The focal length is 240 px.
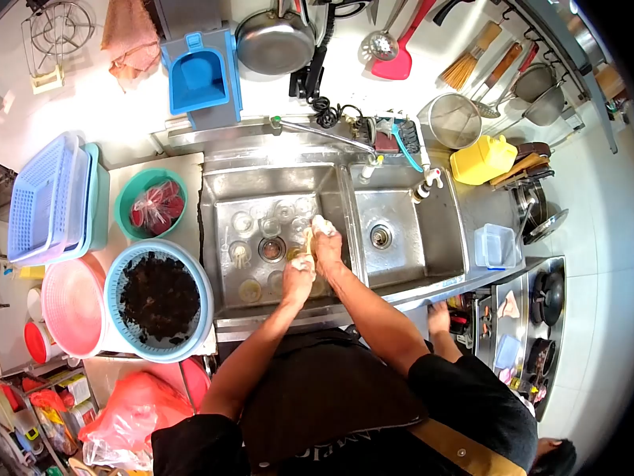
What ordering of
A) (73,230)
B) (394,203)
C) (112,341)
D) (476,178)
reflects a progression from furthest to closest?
(394,203), (476,178), (112,341), (73,230)

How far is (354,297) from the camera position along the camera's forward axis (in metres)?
0.47

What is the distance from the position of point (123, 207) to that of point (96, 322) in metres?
0.40

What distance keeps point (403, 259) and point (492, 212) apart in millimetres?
526

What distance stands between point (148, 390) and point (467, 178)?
4.580ft

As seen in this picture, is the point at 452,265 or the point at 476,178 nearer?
the point at 476,178

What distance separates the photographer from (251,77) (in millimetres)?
461

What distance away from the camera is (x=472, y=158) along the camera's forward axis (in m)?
0.76

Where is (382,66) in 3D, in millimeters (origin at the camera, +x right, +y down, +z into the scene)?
(164, -388, 442)

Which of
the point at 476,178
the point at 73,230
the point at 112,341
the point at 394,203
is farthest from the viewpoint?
the point at 394,203

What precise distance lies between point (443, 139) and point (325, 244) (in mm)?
509

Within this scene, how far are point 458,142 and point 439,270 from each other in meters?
0.62

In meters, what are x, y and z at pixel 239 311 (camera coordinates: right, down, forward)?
(-0.300, 0.291, 0.890)

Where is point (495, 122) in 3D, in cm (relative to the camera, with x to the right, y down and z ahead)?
(76.7, -47.1, 73.1)

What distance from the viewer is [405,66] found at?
0.44 metres

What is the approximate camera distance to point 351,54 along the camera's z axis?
436mm

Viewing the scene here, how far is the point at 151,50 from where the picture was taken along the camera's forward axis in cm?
25.2

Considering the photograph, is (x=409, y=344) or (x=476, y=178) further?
(x=476, y=178)

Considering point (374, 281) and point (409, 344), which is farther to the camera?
point (374, 281)

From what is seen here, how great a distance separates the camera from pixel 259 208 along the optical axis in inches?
38.97

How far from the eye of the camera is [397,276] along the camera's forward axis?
106.7 centimetres

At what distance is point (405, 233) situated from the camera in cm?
114.3

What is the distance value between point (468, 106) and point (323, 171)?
574 mm
